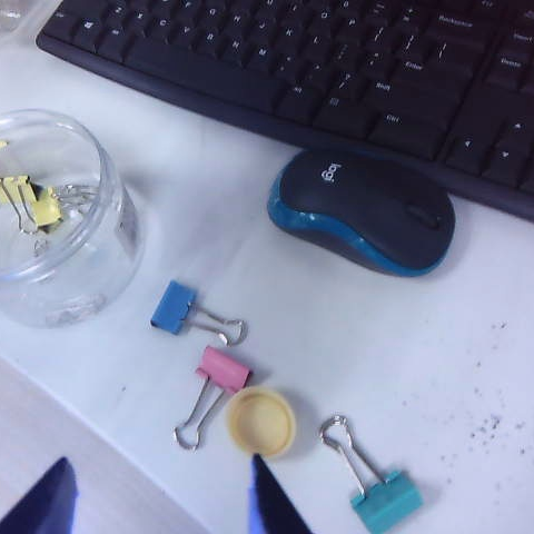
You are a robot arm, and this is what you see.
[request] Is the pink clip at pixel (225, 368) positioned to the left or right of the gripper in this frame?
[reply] right
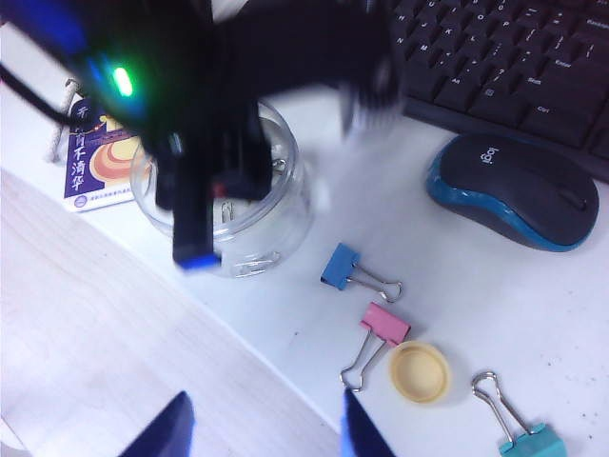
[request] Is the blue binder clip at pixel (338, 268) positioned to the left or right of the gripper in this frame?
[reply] right
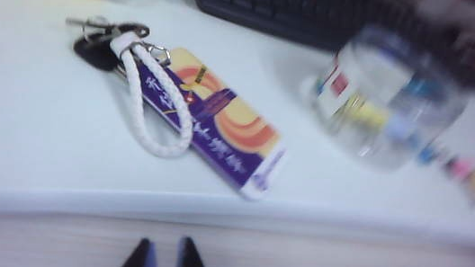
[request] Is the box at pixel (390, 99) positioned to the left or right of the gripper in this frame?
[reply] right
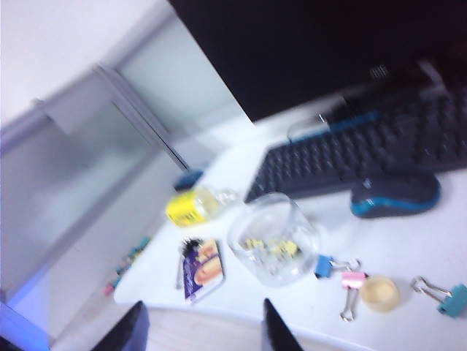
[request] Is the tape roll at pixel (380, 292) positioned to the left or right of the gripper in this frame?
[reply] right
